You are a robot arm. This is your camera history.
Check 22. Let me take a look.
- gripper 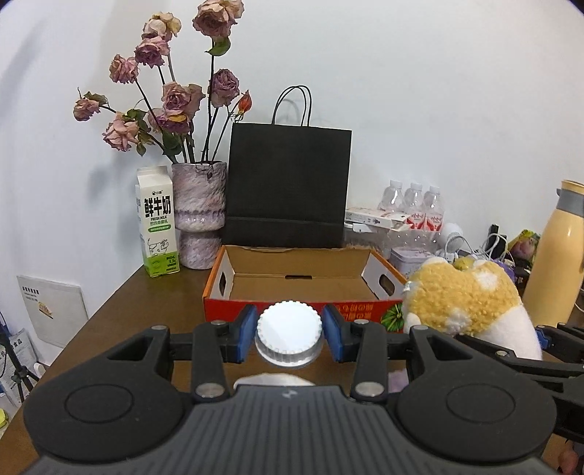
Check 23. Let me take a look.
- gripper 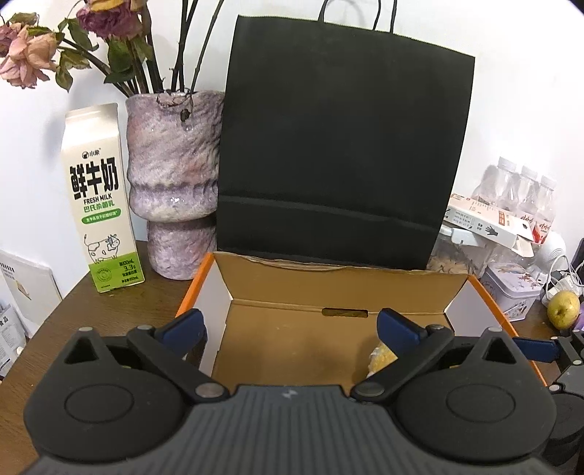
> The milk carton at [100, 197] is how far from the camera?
25.2 cm.
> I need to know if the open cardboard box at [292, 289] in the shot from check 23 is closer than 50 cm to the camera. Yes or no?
Yes.
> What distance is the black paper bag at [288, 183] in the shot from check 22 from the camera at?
55.4 cm.
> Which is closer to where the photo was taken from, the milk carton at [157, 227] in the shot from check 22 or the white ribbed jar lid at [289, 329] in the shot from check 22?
The white ribbed jar lid.
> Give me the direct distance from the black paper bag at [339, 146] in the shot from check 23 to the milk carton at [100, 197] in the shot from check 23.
26.8 cm.
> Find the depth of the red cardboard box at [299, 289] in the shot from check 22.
54.4 cm.
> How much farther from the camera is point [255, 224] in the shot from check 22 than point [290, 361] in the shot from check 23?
31.8 cm.
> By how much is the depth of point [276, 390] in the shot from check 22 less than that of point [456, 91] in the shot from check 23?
14.3 cm.
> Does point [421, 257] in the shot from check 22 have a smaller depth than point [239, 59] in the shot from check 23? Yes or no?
No.
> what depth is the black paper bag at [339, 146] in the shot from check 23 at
25.5 cm.
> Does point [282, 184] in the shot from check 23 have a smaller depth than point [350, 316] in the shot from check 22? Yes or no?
Yes.
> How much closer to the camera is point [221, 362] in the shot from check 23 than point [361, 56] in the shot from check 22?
32.1 cm.
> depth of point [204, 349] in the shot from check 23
22.7 cm.
